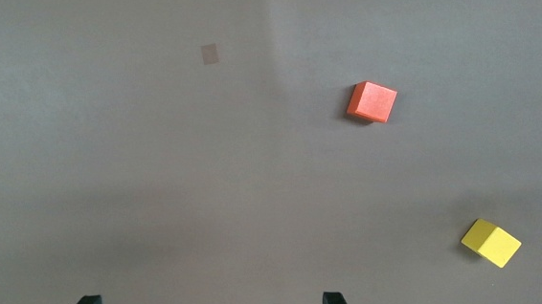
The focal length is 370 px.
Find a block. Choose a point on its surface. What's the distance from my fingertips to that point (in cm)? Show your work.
Where the fingertips would meet: at (215, 301), depth ≈ 16.4 cm
Block: at (485, 238), depth ≈ 56.5 cm
Ahead = object depth − fingertip depth = 56.5 − 16.4 = 40.1 cm
Right of the fingertips ≈ 39.1 cm
Down from the fingertips ≈ 5.7 cm
Distance = √(ahead² + right² + down²) = √(40.1² + 39.1² + 5.7²) = 56.3 cm
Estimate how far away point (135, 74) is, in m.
0.580
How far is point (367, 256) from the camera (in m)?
0.617
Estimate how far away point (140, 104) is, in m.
0.586
